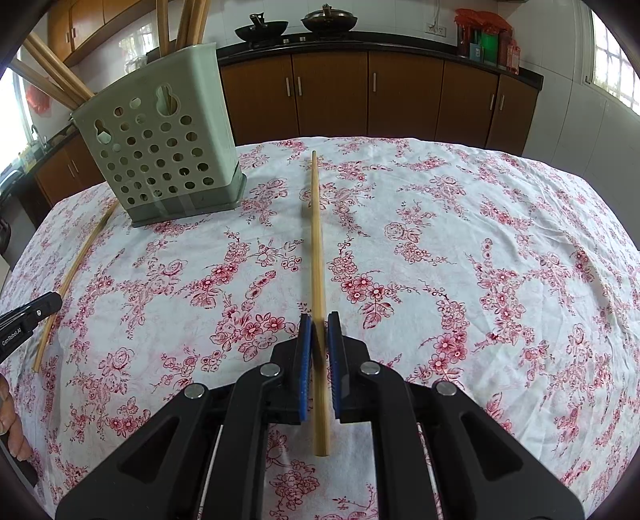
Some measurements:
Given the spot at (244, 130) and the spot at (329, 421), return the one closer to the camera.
spot at (329, 421)
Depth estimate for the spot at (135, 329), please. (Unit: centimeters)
13.0
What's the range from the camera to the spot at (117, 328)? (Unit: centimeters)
12.9
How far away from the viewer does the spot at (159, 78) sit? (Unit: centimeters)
10.4
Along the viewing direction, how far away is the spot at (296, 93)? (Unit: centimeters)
105.3
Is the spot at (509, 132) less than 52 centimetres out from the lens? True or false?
False.
